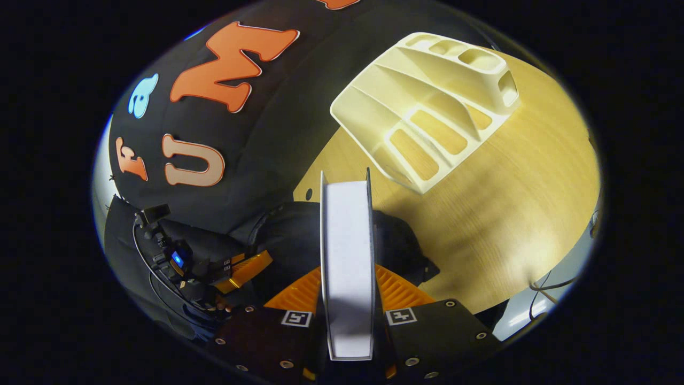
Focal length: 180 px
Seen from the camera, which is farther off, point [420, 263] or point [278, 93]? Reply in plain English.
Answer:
Depth comparison of point [420, 263] and point [278, 93]: the farther is point [278, 93].
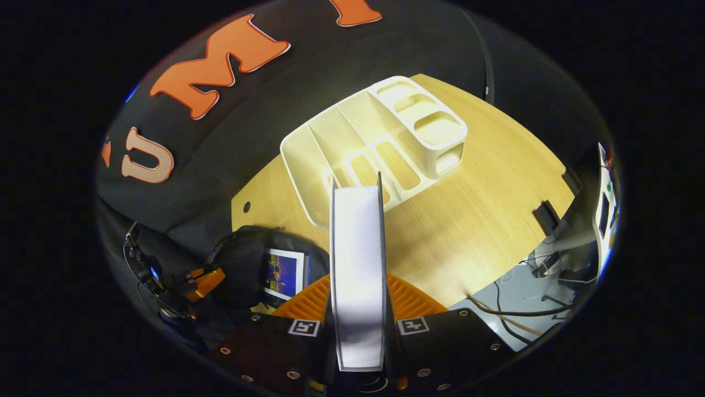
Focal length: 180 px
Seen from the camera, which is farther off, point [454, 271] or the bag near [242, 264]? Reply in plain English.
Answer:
Depth comparison of point [454, 271] and the bag near [242, 264]: the farther is the bag near [242, 264].
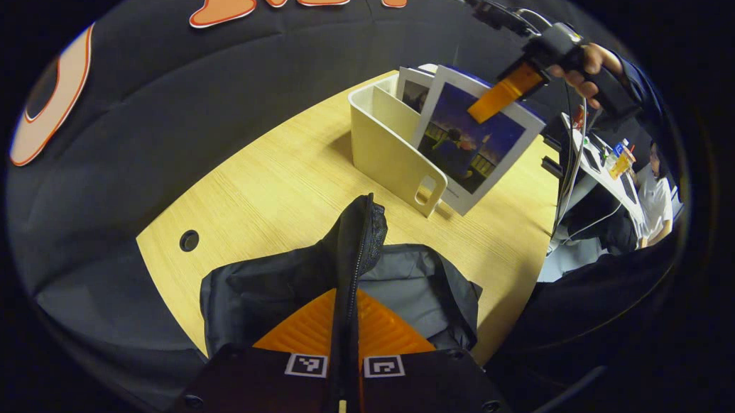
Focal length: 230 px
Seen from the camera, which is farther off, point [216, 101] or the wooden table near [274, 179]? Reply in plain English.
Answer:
Depth comparison of point [216, 101] and the wooden table near [274, 179]: the farther is the wooden table near [274, 179].
